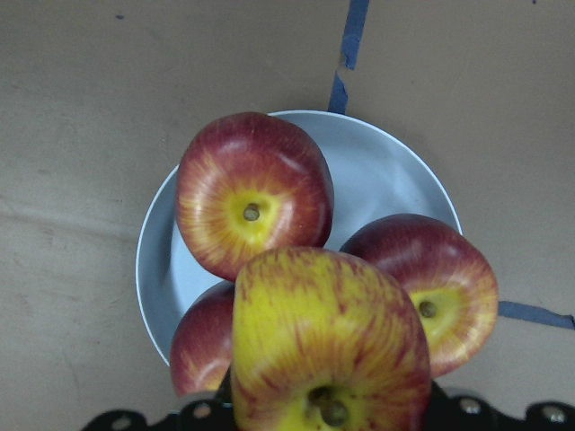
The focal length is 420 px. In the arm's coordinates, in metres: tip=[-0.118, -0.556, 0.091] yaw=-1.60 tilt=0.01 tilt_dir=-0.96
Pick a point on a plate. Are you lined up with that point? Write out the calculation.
Plate: at (382, 180)
Spot straight below the gripper: (307, 293)
Gap right in the image ≈ 0.044 m
Gap up in the image ≈ 0.068 m
Image right, in the arm's axes = (cos(yaw), sin(yaw)) = (cos(-1.60), sin(-1.60)) = (-0.029, -1.000)
Image up, in the arm's axes = (-sin(yaw), cos(yaw)) = (1.000, -0.029)
Move = gap right * image right + gap up * image up = 0.044 * (-0.029, -1.000) + 0.068 * (1.000, -0.029) = (0.067, -0.046) m
New position = tip + move = (-0.118, -0.556) + (0.067, -0.046) = (-0.051, -0.602) m
Length of the move = sqrt(0.067^2 + (-0.046)^2) = 0.081 m
Lined up (within 0.02 m)? 0.081 >= 0.02, so no
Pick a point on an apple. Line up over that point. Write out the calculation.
Apple: at (254, 186)
Spot straight below the gripper: (307, 293)
Gap right in the image ≈ -0.024 m
Gap up in the image ≈ 0.069 m
Image right, in the arm's axes = (cos(yaw), sin(yaw)) = (cos(-1.60), sin(-1.60)) = (-0.029, -1.000)
Image up, in the arm's axes = (-sin(yaw), cos(yaw)) = (1.000, -0.029)
Move = gap right * image right + gap up * image up = -0.024 * (-0.029, -1.000) + 0.069 * (1.000, -0.029) = (0.070, 0.022) m
New position = tip + move = (-0.118, -0.556) + (0.070, 0.022) = (-0.048, -0.534) m
Length of the move = sqrt(0.070^2 + 0.022^2) = 0.073 m
Lined up before moving (within 0.02 m)? 0.073 >= 0.02, so no
